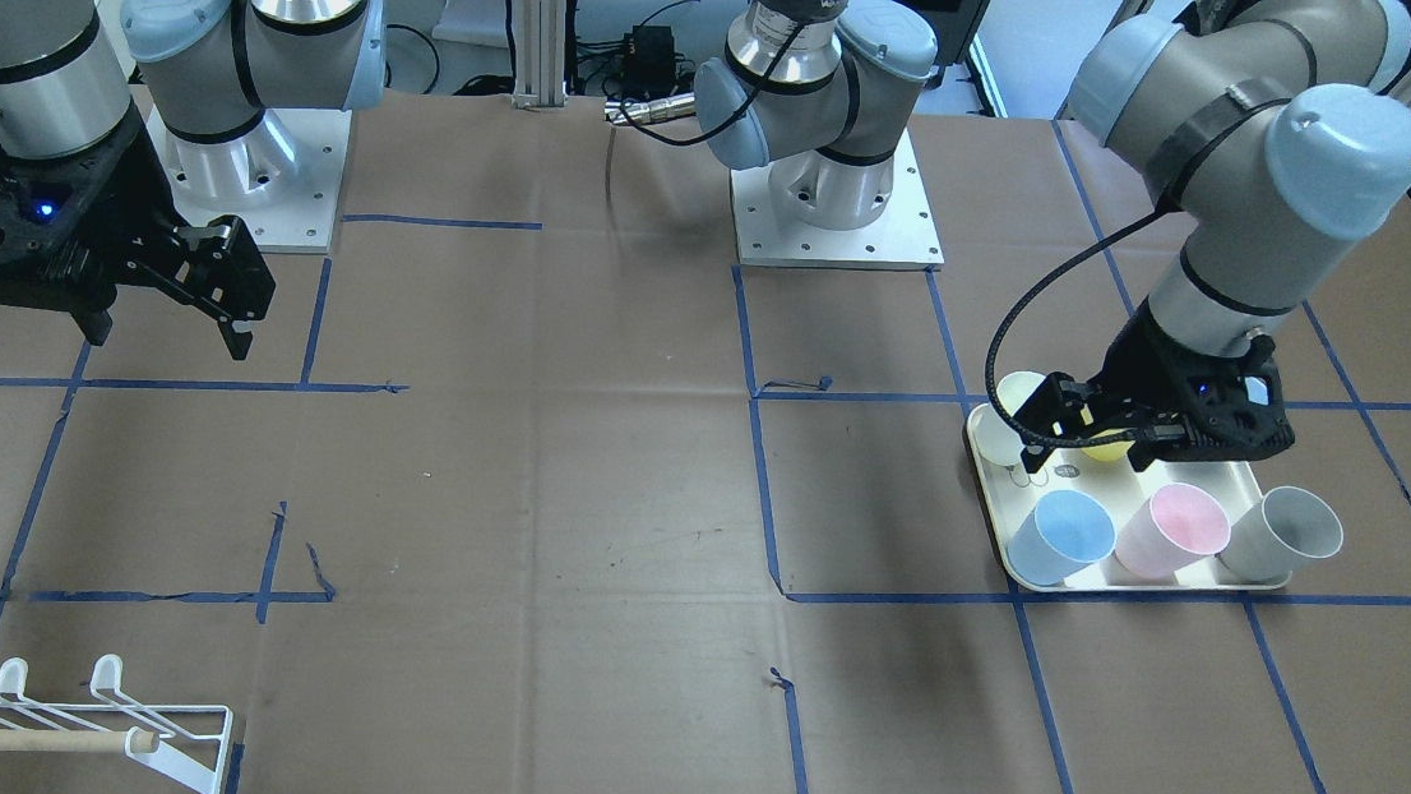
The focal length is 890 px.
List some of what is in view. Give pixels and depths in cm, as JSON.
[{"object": "grey plastic cup", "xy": [1287, 525], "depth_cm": 88.1}, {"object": "aluminium frame post", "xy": [539, 24], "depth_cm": 108.8}]
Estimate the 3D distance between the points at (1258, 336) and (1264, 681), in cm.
47.3
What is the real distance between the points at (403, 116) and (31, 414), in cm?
57.9
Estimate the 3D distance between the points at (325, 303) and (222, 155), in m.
0.204
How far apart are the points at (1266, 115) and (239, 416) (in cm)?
89.0
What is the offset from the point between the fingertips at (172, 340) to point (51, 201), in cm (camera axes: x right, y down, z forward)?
1.1, -4.7, -14.5
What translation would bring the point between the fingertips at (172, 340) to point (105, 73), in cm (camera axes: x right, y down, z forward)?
5.0, -9.9, -16.9
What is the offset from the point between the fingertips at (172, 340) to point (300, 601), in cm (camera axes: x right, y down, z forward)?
-0.6, 21.0, 26.1
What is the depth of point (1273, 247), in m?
0.510
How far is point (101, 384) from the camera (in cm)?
94.8
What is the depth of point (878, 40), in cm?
91.4
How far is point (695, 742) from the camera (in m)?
0.796
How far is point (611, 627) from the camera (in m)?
0.843
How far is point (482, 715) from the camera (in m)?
0.797
